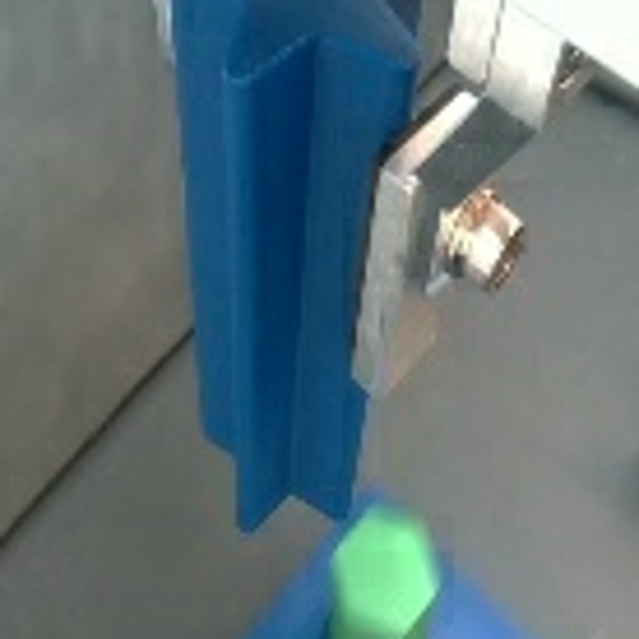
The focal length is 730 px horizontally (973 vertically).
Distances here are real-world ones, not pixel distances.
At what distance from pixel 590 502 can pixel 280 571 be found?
0.178 meters

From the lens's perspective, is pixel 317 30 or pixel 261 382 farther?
pixel 261 382

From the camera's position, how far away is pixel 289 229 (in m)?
0.140

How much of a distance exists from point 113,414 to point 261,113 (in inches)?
13.58

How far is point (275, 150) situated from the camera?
12.8cm

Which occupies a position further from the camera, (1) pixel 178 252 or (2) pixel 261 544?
(1) pixel 178 252

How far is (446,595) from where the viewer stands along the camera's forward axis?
330 millimetres

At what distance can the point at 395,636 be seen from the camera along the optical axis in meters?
0.267

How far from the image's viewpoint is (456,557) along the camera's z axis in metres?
0.396

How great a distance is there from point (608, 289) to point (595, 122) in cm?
13.8

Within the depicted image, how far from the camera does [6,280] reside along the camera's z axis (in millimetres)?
397

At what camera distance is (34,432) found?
40.2 cm

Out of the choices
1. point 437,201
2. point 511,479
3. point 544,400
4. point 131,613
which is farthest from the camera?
point 544,400

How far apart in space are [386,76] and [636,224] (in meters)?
0.469

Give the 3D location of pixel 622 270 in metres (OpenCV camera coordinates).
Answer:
(0.204, -0.024, 0.512)

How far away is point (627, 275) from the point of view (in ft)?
1.676

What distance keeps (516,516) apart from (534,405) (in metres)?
0.063

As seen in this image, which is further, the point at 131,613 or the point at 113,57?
the point at 113,57

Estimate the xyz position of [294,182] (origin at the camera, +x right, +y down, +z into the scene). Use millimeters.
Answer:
(-5, -19, 135)

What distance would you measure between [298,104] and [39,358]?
0.324 m

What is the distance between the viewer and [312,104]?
128mm

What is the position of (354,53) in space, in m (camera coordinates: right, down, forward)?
(0.005, -0.032, 0.119)

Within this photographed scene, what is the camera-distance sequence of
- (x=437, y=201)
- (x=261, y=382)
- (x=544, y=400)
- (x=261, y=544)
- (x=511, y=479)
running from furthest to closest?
1. (x=544, y=400)
2. (x=511, y=479)
3. (x=261, y=544)
4. (x=261, y=382)
5. (x=437, y=201)
